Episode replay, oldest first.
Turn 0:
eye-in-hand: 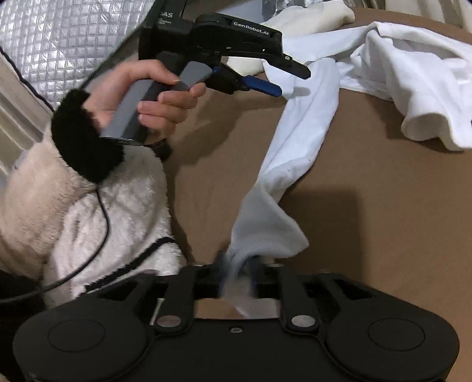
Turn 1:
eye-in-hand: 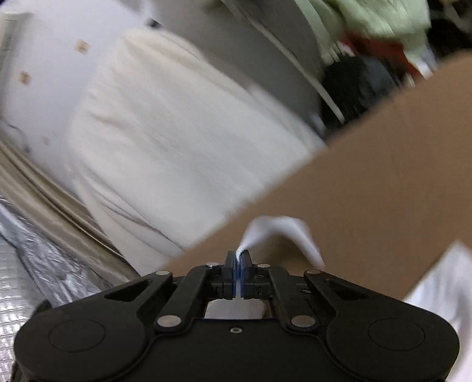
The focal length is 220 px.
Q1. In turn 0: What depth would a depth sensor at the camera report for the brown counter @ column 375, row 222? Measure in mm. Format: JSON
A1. {"answer_mm": 150}

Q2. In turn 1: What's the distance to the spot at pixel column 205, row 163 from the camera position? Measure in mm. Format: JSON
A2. {"answer_mm": 625}

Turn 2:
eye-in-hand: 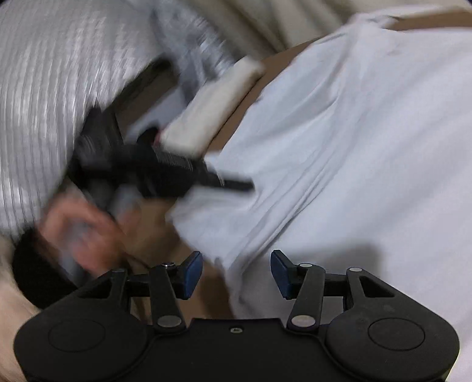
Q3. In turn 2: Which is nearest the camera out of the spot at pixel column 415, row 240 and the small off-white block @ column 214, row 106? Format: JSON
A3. {"answer": "spot at pixel column 415, row 240"}

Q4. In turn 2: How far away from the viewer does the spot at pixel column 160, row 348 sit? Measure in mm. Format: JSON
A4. {"answer_mm": 43}

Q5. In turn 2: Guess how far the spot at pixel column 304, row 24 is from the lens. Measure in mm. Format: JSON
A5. {"answer_mm": 726}

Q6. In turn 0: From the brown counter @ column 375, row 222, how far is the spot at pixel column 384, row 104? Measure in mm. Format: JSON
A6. {"answer_mm": 156}

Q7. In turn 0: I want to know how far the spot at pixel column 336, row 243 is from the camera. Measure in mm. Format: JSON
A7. {"answer_mm": 158}

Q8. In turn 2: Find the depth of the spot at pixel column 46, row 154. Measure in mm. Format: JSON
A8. {"answer_mm": 745}

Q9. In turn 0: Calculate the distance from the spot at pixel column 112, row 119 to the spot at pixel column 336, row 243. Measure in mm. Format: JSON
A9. {"answer_mm": 204}

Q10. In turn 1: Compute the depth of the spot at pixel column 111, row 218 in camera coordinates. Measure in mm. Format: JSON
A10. {"answer_mm": 806}

